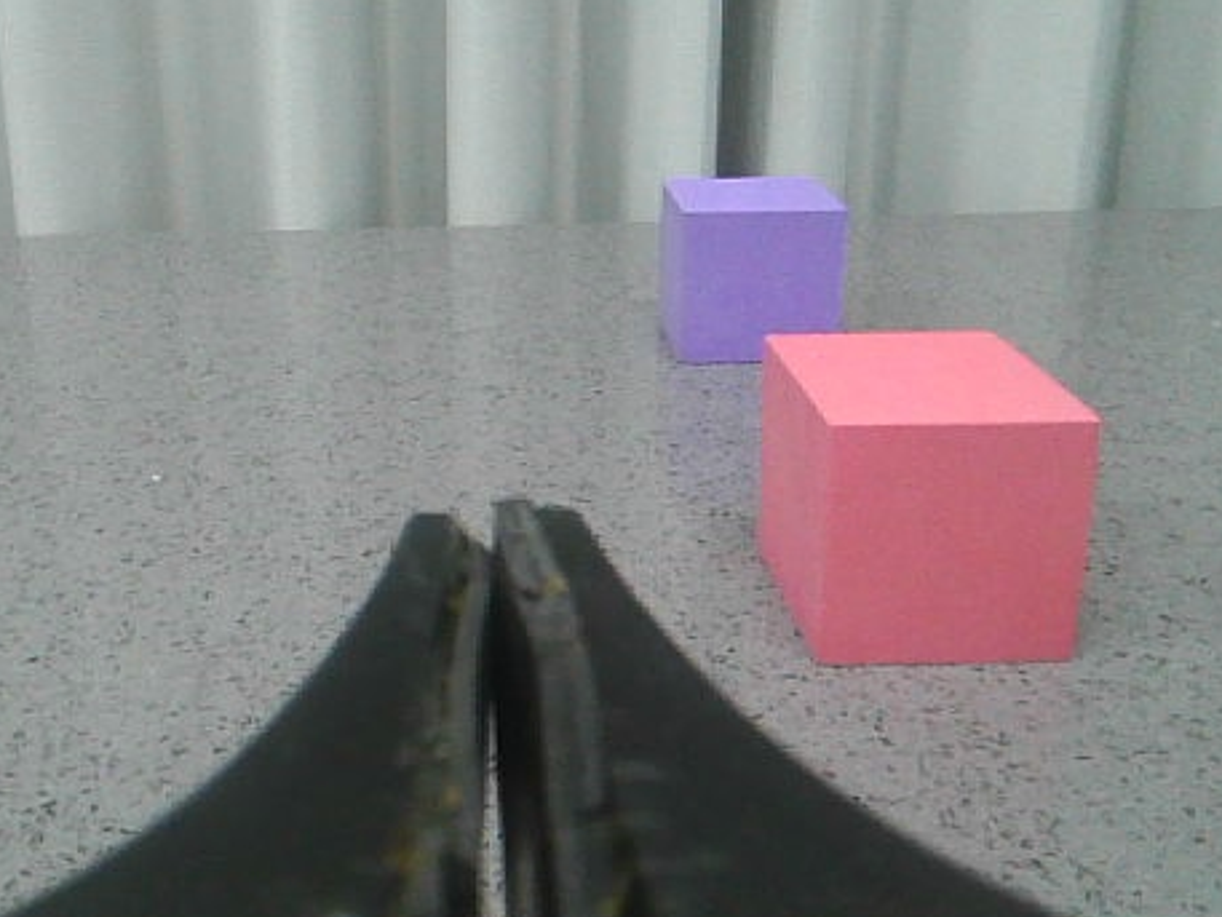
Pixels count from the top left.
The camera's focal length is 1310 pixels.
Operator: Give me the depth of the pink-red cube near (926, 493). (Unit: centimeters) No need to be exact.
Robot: 29 cm.
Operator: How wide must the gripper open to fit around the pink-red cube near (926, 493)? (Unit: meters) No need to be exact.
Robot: 0.08 m.
